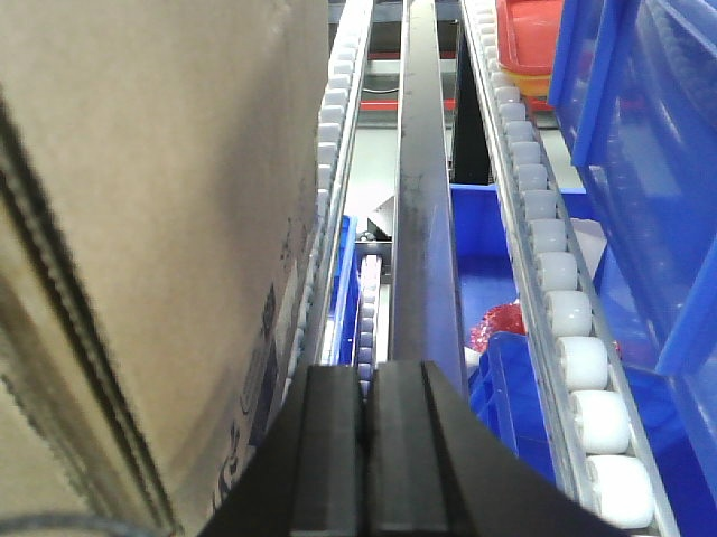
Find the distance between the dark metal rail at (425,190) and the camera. 0.454 m
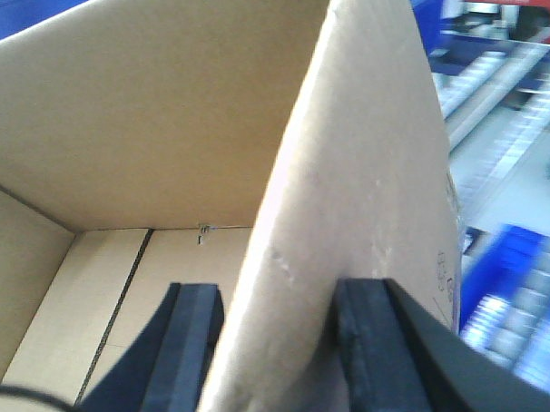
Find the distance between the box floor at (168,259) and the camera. 0.399 m
